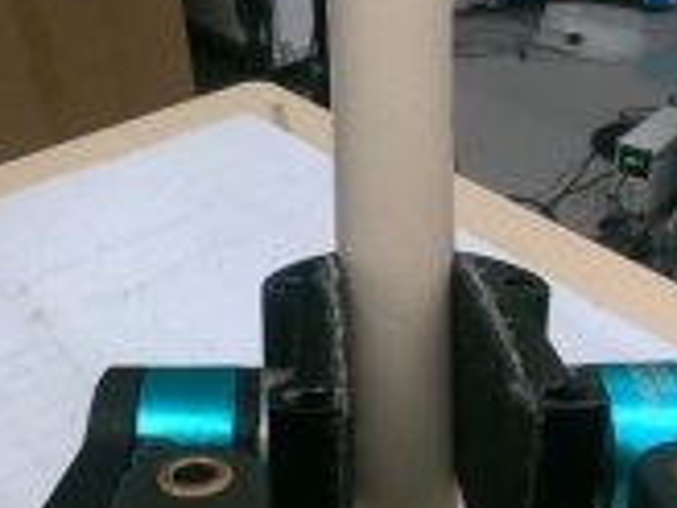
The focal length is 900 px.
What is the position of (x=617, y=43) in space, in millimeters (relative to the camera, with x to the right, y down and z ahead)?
(789, -596, 2615)

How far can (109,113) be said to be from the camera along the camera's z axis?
218.7 centimetres

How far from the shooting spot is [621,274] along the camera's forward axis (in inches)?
22.67

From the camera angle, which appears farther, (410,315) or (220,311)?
(220,311)

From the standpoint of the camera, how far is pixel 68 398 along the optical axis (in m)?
0.486

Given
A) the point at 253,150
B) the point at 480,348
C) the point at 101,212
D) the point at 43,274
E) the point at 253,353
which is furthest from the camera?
the point at 253,150

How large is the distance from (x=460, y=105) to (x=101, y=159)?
1749 mm

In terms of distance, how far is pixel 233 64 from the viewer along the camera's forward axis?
8.199 feet

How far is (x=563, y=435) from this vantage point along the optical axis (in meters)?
0.074

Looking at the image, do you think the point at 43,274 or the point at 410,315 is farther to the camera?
the point at 43,274

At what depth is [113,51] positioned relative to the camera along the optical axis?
212.5cm

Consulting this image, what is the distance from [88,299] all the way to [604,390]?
52.5cm

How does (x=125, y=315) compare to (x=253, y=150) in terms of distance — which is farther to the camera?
(x=253, y=150)

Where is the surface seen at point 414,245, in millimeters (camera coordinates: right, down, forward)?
(8, -1, 100)

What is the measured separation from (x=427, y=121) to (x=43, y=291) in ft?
1.720

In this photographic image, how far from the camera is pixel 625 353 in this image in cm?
48.7

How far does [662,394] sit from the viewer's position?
0.080 metres

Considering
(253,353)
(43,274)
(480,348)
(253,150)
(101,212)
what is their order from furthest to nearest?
(253,150)
(101,212)
(43,274)
(253,353)
(480,348)

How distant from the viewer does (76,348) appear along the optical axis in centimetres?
52.5

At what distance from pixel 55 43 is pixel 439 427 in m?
2.111

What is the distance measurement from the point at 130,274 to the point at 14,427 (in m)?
0.150

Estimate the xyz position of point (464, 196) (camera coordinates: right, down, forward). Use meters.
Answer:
(0.090, -0.041, 0.655)
